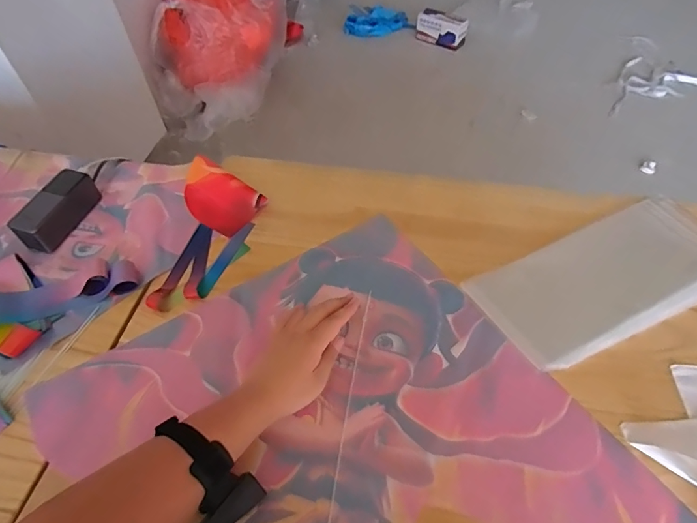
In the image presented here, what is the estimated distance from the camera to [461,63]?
1.95 metres

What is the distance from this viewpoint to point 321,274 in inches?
23.94

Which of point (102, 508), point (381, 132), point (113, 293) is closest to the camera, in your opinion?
point (102, 508)

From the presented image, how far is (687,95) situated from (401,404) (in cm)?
178.5

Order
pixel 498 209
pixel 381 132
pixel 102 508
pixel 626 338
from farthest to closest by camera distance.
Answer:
pixel 381 132
pixel 498 209
pixel 626 338
pixel 102 508

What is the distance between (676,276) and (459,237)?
263 millimetres

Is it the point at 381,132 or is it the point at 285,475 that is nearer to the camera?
the point at 285,475

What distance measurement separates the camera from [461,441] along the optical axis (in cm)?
46.4

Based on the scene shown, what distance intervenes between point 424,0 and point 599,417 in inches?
90.88

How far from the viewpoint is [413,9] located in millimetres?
2244

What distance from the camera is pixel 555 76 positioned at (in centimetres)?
188.4

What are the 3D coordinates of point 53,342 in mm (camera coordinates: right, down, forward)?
(-374, 102, 542)

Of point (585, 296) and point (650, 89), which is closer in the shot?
point (585, 296)

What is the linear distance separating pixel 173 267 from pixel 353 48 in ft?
5.52

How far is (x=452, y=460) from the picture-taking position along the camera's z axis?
45.2 centimetres

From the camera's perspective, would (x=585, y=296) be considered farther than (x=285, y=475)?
Yes

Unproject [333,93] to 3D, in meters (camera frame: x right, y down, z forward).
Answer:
(-0.063, -0.649, 1.789)

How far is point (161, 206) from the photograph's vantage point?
69.7 cm

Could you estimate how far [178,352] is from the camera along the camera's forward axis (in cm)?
53.8

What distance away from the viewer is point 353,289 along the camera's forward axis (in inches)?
23.50

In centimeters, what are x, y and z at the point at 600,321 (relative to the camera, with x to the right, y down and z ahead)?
(29.3, 7.1, 53.1)

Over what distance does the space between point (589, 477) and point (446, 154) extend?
1276 millimetres

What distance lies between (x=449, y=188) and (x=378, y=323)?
25.9cm
